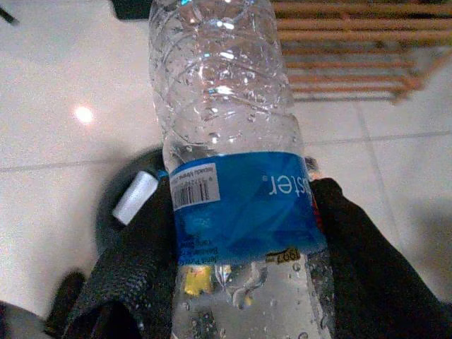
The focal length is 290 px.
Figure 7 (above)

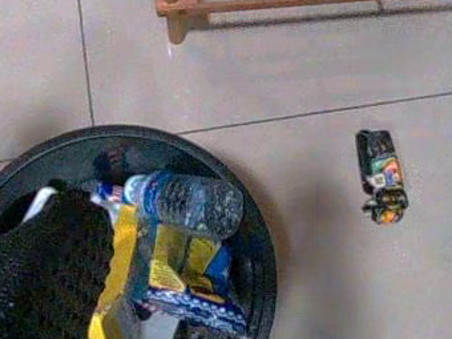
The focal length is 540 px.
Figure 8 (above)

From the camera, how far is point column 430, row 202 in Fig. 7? around 77.8 centimetres
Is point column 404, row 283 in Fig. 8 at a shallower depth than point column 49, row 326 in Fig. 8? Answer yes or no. no
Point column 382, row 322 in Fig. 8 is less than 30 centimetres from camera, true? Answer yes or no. no
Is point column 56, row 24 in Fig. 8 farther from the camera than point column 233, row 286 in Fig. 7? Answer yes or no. yes
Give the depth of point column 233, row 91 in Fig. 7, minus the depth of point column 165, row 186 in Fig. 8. -39.0 centimetres
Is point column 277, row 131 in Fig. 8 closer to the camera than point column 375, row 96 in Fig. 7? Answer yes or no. yes
